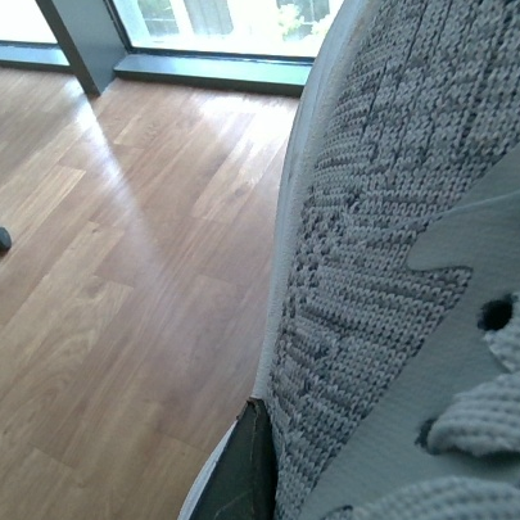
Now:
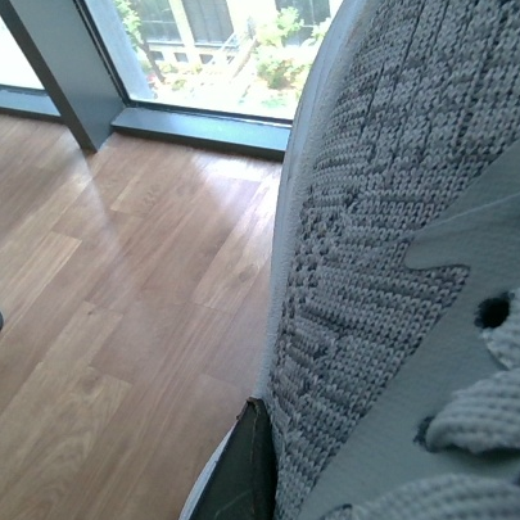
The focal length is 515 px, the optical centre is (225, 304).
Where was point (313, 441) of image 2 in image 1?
on the gripper
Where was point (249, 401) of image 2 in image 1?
on the gripper
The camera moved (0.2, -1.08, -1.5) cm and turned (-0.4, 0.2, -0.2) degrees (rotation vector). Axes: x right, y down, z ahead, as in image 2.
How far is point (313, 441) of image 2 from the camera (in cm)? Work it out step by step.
Match in image 1: it moves with the camera, so can't triangulate
Estimated depth ≈ 7.2 cm
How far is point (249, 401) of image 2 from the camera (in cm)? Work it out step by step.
Match in image 1: it moves with the camera, so can't triangulate
Estimated depth ≈ 9.7 cm
